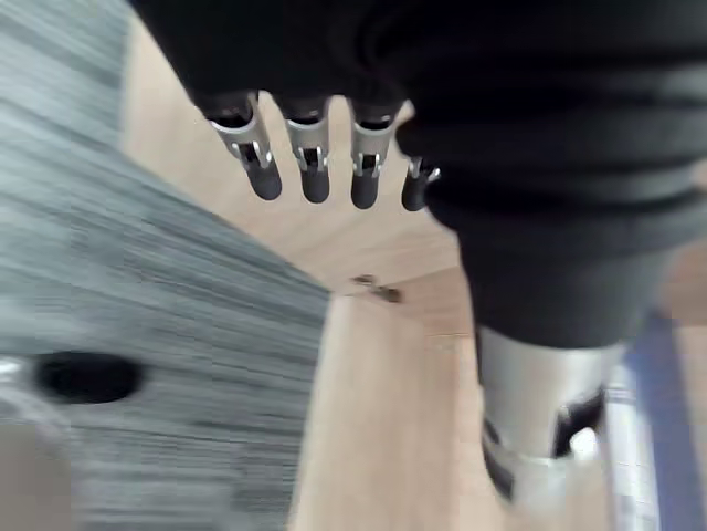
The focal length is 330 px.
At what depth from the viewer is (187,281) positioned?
1.874ft

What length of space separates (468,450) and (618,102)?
0.694 m

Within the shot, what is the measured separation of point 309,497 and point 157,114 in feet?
1.927

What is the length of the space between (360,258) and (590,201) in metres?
0.423

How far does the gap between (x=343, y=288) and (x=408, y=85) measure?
54.9 cm

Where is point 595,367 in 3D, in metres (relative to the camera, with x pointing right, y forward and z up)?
(0.055, 0.078, -0.022)

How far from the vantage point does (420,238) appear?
1.257 ft

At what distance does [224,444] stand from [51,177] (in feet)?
1.597

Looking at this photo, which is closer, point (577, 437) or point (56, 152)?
point (577, 437)

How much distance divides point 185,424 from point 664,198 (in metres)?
0.635

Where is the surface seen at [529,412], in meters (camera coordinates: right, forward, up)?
(0.058, 0.115, -0.047)

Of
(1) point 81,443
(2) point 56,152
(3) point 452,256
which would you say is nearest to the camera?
(3) point 452,256

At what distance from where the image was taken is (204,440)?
54.4 centimetres

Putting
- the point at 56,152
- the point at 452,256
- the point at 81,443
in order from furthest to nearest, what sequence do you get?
the point at 56,152, the point at 81,443, the point at 452,256

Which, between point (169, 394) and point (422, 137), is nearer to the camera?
point (422, 137)

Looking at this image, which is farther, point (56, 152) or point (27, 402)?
point (56, 152)

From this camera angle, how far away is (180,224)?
22.92 inches

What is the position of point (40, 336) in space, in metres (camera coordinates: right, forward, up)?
(-0.431, 0.443, -0.083)

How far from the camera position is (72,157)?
50.4 centimetres

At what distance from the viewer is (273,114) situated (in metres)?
0.306

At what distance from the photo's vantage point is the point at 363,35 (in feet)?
0.155

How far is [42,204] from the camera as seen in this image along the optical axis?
1.545ft

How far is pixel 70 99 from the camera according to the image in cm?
51.5
